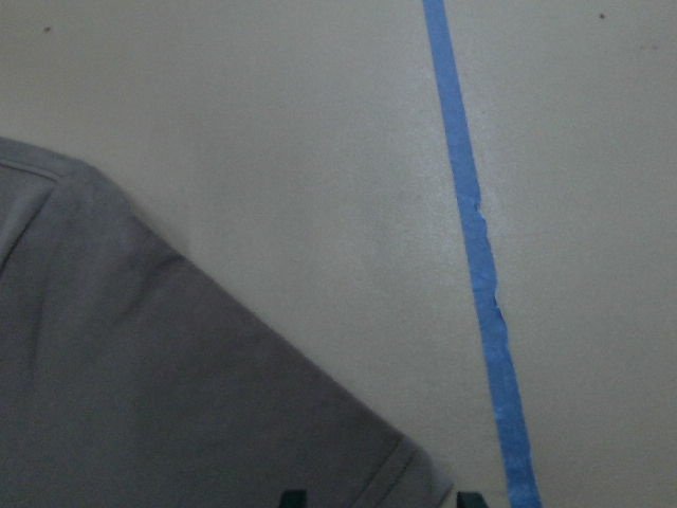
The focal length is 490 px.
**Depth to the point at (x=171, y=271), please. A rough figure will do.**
21cm

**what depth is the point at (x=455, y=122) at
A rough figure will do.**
22cm

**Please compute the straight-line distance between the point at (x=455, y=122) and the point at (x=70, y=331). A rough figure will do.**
19cm

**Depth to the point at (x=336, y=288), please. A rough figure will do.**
20cm

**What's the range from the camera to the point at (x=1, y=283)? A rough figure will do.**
22cm

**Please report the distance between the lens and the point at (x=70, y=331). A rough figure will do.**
21cm

